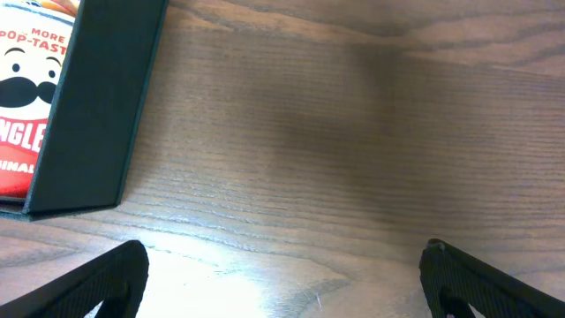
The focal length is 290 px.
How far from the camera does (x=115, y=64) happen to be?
0.180 metres

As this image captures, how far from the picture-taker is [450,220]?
21.9 centimetres

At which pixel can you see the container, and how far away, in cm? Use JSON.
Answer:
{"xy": [87, 106], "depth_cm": 16.1}

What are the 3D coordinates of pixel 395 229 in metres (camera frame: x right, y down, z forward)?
(0.088, 0.054, 0.217)

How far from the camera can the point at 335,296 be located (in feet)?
0.687

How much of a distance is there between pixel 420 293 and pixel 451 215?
2.52 inches

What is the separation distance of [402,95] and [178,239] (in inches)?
8.03

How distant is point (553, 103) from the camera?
0.234 metres

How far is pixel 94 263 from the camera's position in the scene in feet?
0.243

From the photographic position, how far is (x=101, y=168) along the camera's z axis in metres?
0.183

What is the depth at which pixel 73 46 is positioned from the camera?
14.2 cm

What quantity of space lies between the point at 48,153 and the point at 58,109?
0.071 ft

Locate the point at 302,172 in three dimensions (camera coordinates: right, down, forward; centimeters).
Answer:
(1.7, 1.1, 21.8)

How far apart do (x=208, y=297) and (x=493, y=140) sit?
0.251 metres

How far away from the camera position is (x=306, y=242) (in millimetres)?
212

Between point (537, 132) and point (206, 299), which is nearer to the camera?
point (206, 299)

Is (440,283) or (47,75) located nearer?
(440,283)

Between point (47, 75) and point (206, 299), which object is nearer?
point (47, 75)
